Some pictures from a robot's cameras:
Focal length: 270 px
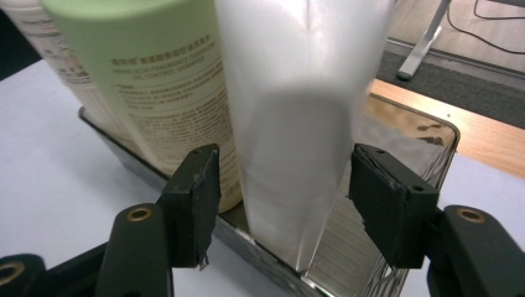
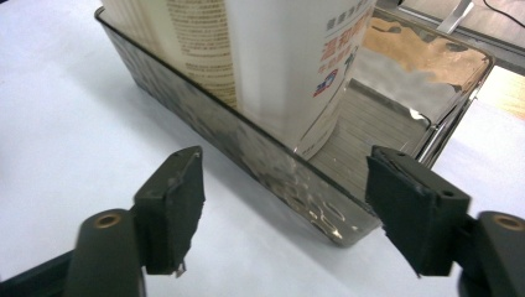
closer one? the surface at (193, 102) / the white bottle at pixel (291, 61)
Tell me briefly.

That's the white bottle at pixel (291, 61).

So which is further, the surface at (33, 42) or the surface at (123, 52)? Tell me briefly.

The farther one is the surface at (33, 42).

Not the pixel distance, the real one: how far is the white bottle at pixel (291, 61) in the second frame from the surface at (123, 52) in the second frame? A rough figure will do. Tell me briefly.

My estimate is 18 cm.

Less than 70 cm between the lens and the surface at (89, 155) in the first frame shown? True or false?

true

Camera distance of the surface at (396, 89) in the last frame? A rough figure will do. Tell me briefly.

That's 25 cm.

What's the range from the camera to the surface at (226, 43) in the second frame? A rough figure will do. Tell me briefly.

I'd estimate 15 cm.

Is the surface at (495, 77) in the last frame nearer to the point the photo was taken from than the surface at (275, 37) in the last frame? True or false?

false

